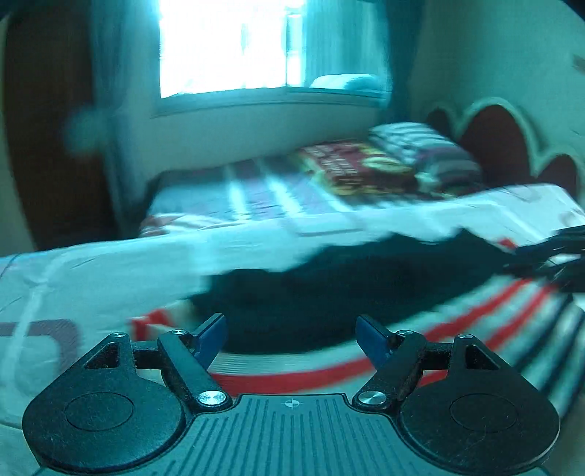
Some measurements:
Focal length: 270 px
What's the camera depth reading for the scalloped headboard?
1.24 meters
At which pixel can you see a striped pillow, and how far away, in m?
<424, 154>, 1.33 meters
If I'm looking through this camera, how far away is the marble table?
I don't see the marble table anywhere in the frame.
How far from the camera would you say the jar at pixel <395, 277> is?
I can't tell, because I don't see any jar.
Locate the white bedsheet and estimate the distance from the camera (m).
<91, 271>, 0.29 meters
Give the pixel coordinates of a dark garment.
<347, 278>
